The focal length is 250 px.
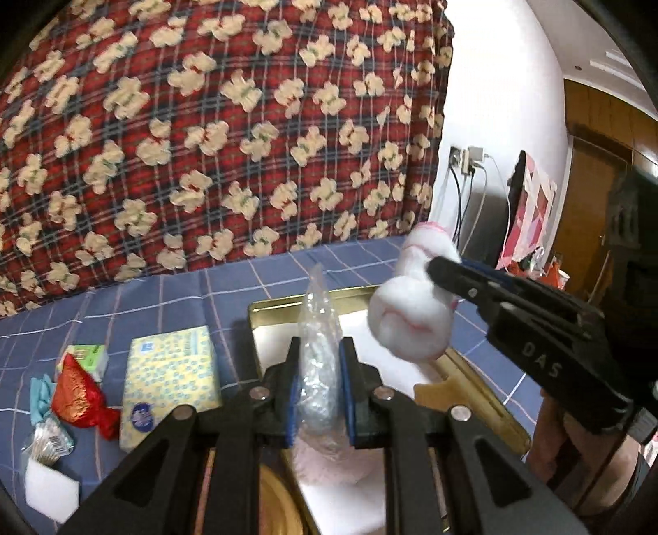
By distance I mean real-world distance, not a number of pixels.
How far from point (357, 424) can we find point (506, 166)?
1.240 m

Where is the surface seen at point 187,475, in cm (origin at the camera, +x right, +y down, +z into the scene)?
(-3.6, 5.2, 4.5)

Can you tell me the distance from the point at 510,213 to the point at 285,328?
81.4 centimetres

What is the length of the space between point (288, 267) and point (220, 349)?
236 mm

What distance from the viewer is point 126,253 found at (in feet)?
1.132

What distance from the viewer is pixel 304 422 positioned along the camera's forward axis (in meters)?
0.081

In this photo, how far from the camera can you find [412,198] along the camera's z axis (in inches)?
24.51

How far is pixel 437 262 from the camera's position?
14.6 centimetres

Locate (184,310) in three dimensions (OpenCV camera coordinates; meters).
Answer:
(-0.208, 0.044, 0.338)

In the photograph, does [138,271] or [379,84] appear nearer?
[138,271]

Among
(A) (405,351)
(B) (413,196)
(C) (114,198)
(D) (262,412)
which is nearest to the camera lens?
(D) (262,412)

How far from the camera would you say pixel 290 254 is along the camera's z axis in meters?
0.528

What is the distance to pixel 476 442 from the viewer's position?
0.168ft

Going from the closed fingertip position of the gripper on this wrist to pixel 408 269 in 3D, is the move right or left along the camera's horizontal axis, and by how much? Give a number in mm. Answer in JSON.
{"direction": "right", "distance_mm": 55}

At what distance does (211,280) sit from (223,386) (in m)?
0.231

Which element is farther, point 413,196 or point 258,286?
point 413,196

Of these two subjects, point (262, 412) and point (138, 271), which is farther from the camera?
point (138, 271)

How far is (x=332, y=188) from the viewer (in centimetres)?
51.5

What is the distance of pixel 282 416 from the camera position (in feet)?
0.232

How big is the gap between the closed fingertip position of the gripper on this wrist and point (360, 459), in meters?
0.106

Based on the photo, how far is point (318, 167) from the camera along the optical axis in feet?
1.563

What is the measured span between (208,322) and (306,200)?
12.43 inches

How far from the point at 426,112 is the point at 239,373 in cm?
67.9

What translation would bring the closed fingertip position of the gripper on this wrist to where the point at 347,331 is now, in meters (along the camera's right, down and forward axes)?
(0.034, 0.031, 0.192)

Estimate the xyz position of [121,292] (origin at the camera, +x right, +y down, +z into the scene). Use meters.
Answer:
(-0.356, 0.019, 0.344)

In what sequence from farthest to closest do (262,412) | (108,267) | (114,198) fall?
1. (108,267)
2. (114,198)
3. (262,412)

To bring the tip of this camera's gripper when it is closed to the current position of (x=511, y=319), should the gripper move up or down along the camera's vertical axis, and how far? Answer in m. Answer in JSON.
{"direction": "up", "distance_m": 0.019}
